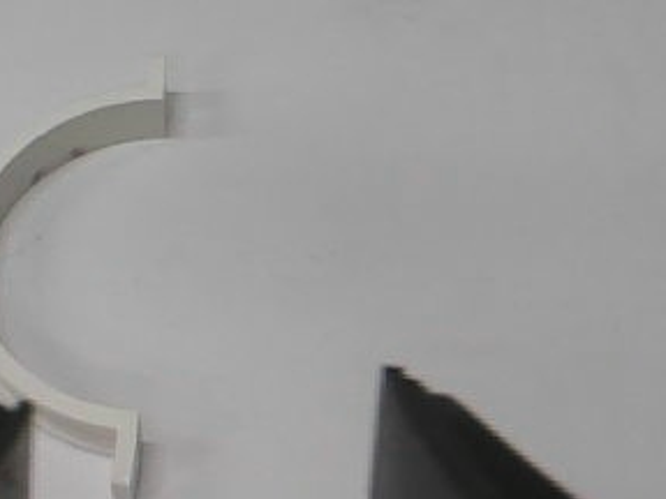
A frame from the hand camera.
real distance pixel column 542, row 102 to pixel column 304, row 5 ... 4 inches.
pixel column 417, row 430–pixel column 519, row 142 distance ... 11 inches.
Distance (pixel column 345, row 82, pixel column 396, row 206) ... 2 inches.
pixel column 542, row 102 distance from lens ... 16 inches.
